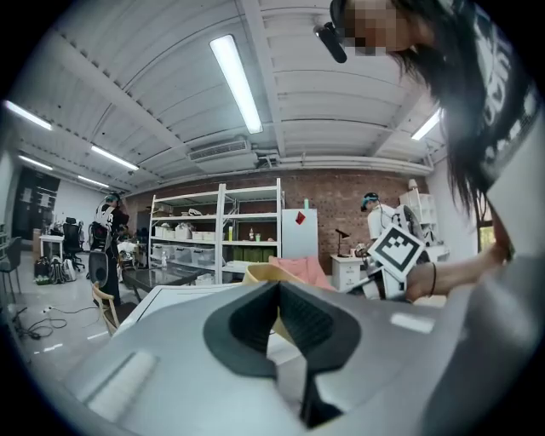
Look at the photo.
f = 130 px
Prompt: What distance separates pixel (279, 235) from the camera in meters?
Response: around 1.82 meters

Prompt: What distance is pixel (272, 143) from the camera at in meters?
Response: around 2.34 meters

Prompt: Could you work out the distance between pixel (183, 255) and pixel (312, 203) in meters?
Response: around 2.61 meters

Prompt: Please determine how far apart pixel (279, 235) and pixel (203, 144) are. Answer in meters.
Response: around 2.34 meters

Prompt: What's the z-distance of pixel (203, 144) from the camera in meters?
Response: around 2.21 meters

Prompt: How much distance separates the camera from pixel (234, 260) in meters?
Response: around 2.12 meters

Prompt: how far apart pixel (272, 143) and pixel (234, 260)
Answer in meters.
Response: around 2.32 meters

